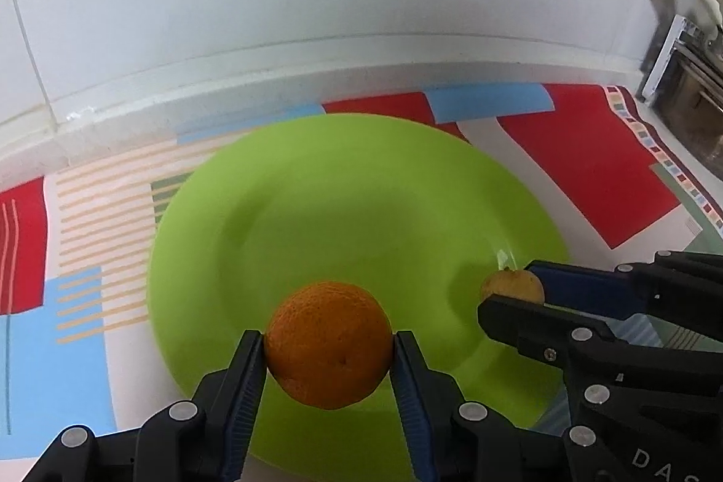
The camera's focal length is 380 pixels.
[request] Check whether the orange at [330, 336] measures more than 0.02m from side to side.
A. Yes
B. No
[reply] A. Yes
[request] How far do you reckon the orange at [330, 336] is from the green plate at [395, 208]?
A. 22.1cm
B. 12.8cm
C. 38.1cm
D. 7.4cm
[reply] B. 12.8cm
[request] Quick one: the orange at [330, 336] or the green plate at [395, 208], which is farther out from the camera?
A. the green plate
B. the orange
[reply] A. the green plate
